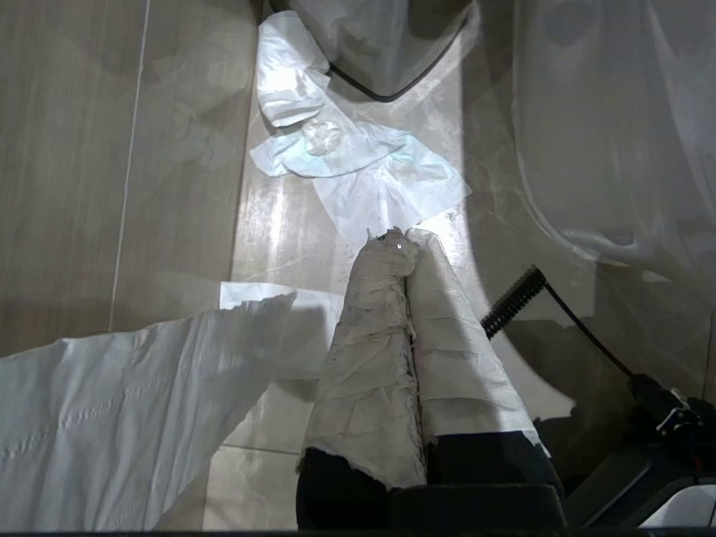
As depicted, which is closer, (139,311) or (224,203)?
(139,311)

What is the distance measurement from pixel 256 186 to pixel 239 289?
5.25 inches

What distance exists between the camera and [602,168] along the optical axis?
1.505ft

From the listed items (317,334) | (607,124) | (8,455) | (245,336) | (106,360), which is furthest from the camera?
(317,334)

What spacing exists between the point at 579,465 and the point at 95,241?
0.599 metres

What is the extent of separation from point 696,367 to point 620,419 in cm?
11.8

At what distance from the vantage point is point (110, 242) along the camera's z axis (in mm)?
324

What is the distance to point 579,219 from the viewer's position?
54.7 centimetres

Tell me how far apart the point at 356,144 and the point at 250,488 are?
0.456 m

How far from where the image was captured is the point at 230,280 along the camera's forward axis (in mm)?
606

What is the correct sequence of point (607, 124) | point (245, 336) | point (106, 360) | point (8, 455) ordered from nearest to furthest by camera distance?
point (8, 455), point (106, 360), point (245, 336), point (607, 124)

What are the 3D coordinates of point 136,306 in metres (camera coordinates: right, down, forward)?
(-0.172, 0.029, 0.370)

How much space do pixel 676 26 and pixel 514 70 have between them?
0.390 meters

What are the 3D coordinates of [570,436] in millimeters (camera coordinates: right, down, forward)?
(267, 212, 603)

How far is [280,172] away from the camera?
610 millimetres

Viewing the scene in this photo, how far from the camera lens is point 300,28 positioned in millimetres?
575

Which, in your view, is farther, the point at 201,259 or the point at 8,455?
the point at 201,259

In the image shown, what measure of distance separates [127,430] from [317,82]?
509mm

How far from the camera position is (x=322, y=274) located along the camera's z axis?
1.994 ft

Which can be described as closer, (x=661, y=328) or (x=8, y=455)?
(x=8, y=455)

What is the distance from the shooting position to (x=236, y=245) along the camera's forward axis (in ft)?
2.000

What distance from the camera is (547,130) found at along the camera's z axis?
0.540 m

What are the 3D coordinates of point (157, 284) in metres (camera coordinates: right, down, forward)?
(-0.169, 0.014, 0.405)
